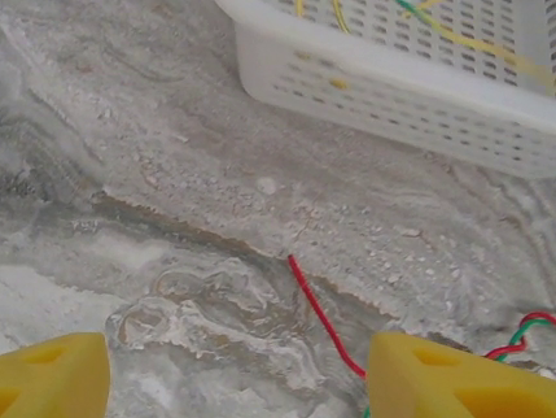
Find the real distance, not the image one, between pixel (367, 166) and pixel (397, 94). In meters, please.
Approximately 0.075 metres.

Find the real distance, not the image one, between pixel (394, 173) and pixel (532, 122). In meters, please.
Approximately 0.100 metres.

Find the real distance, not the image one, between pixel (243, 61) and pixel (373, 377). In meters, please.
Approximately 0.191 metres.

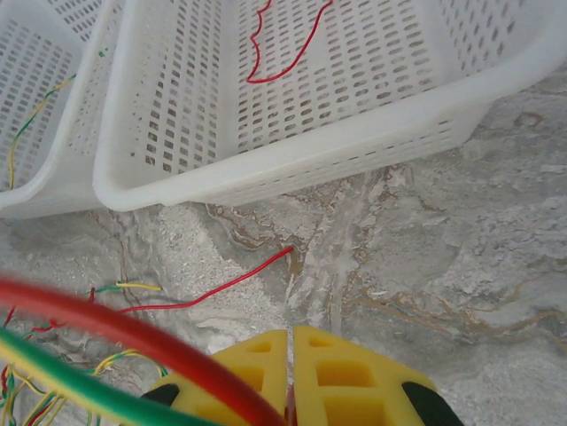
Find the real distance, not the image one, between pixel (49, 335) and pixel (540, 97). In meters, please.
Approximately 0.468 metres.

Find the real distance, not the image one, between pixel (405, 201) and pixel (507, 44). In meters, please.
Approximately 0.106 metres.

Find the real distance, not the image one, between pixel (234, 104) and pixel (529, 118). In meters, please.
Approximately 0.241 metres.

